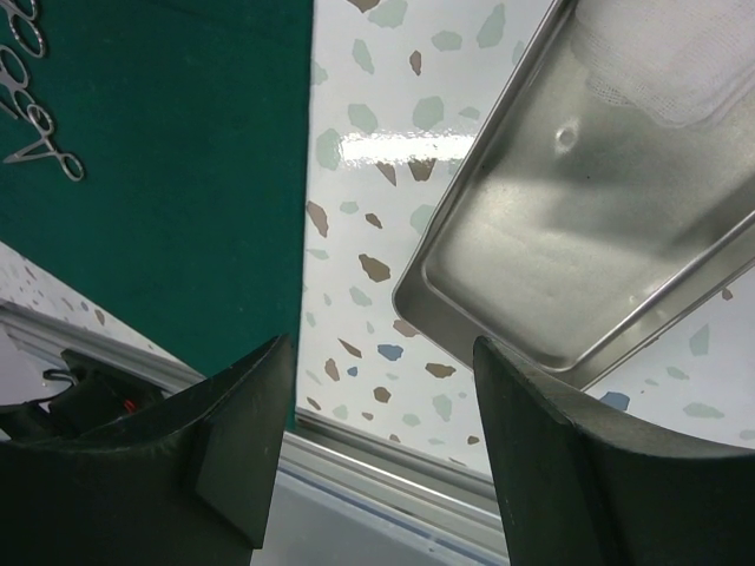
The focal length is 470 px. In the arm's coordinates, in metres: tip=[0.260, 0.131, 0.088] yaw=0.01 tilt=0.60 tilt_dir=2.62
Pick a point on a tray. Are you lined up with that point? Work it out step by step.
Tray: pixel (588, 223)
Where the gripper would land if lowered straight down: (476, 243)
Error right in the picture ≈ 0.043 m
Error up in the picture ≈ 0.021 m
Picture right, in the arm's axes = (cos(yaw), sin(yaw)) = (cos(0.01), sin(0.01)) = (1.000, 0.010)
Picture up, in the arm's axes = (-sin(yaw), cos(yaw)) = (-0.010, 1.000)
Move = error right × picture right + error up × picture up = 0.043 × (1.000, 0.010) + 0.021 × (-0.010, 1.000) = (0.043, 0.021) m
New position = tip + move = (0.260, 0.131) + (0.043, 0.021) = (0.303, 0.152) m
Length of the move = √(0.043² + 0.021²) = 0.048 m
Lined up (within 0.02 m)? 0.048 ≥ 0.02, so no
